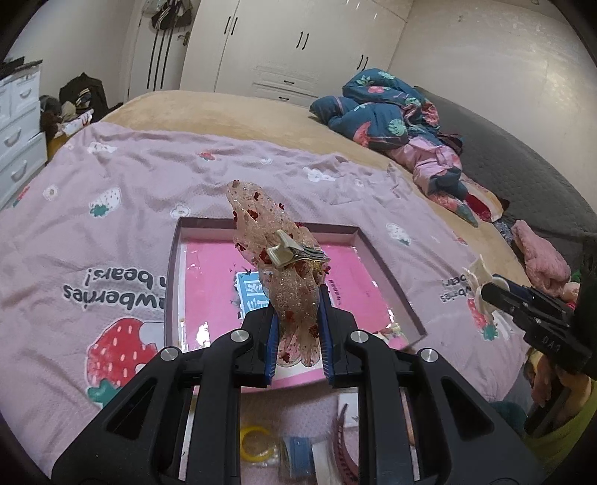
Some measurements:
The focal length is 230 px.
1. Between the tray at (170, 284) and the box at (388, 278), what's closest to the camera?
tray
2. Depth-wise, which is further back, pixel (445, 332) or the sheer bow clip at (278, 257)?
pixel (445, 332)
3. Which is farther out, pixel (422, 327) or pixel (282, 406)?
pixel (422, 327)
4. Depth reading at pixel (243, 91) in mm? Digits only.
2122
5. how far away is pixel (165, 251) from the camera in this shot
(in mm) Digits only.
271
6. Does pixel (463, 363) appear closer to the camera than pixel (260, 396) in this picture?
no
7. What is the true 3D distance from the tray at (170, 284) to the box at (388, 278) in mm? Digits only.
304
